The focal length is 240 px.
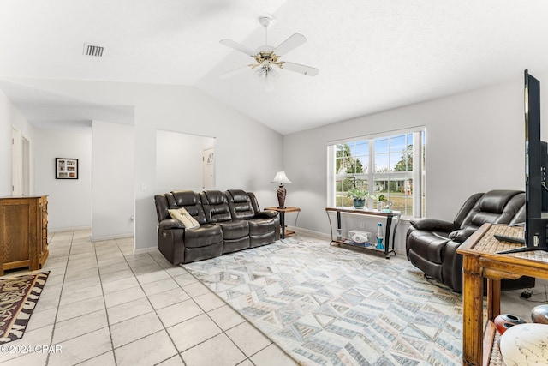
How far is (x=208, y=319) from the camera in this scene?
6.79ft

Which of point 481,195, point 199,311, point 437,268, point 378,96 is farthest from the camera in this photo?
point 378,96

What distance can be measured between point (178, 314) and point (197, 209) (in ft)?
7.50

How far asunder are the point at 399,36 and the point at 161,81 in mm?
3668

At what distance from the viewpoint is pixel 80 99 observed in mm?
3605

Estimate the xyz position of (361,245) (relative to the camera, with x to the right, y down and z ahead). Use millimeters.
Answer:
(1506, 1072, 4121)

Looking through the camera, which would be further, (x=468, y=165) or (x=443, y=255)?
(x=468, y=165)

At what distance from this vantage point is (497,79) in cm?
299

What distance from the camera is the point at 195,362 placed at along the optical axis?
61.9 inches

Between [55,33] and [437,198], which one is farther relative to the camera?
[437,198]

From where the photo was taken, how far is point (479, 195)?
123 inches

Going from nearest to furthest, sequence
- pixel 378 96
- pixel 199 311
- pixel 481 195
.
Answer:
pixel 199 311, pixel 481 195, pixel 378 96

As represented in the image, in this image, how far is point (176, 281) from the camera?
2.87 m

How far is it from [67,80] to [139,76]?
0.95 meters

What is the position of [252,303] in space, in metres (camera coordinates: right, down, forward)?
(-0.21, 1.17, 2.34)

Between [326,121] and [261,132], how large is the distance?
161 centimetres

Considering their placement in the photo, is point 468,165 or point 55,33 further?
point 468,165

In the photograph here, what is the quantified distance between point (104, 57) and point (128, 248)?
311 centimetres

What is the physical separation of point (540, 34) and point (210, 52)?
363cm

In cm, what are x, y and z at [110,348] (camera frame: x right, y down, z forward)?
(-116, 117, 171)

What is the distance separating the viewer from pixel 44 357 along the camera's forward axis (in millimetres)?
1607

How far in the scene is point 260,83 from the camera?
4105 mm

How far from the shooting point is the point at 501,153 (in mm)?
3061
